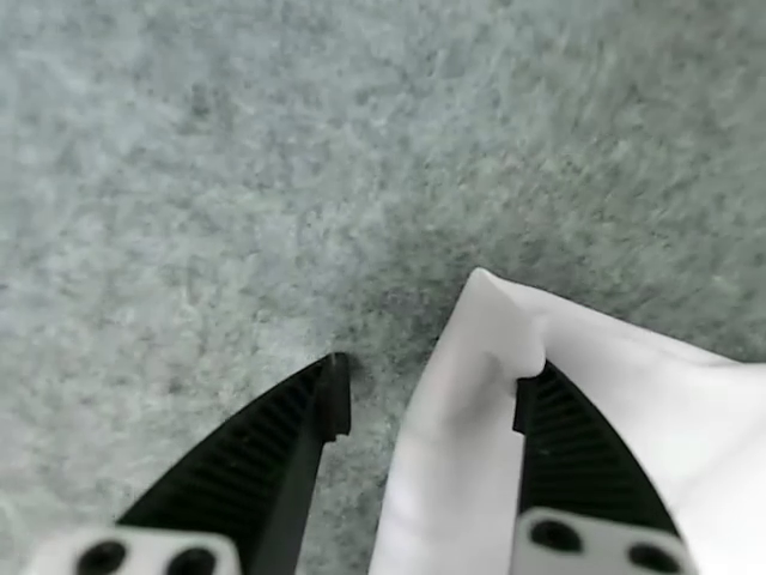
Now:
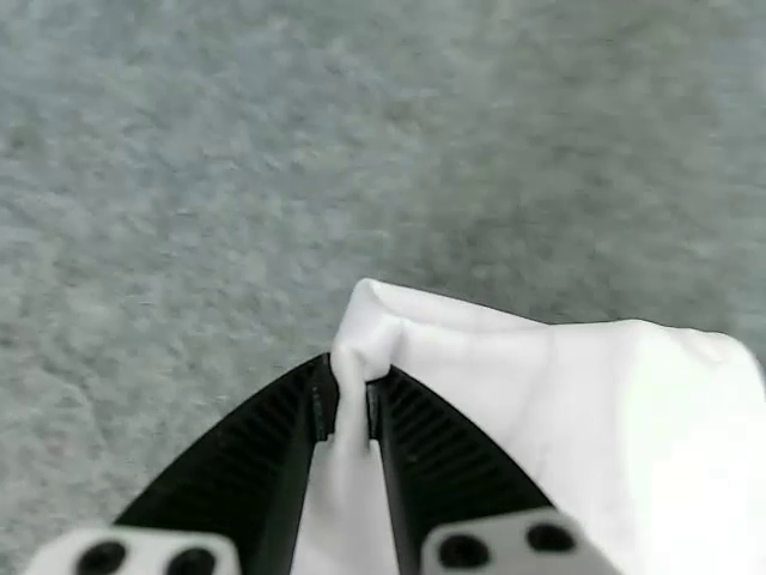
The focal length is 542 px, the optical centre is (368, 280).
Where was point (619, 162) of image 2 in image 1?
out of view
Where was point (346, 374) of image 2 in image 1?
moved
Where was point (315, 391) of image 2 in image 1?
on the gripper
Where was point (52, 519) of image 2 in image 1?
hidden
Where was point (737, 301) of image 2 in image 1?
out of view
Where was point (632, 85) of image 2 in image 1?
out of view
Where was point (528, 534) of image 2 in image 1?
on the gripper
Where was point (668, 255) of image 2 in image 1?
out of view
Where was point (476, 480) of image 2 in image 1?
on the gripper
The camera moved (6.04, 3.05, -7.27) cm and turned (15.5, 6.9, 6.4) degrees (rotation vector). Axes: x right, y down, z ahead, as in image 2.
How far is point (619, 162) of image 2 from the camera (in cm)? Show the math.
In image 1: out of view, so can't triangulate
Estimated depth ≈ 19.8 cm
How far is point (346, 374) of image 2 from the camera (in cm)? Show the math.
In image 1: it moved, so can't triangulate
Estimated depth ≈ 13.0 cm
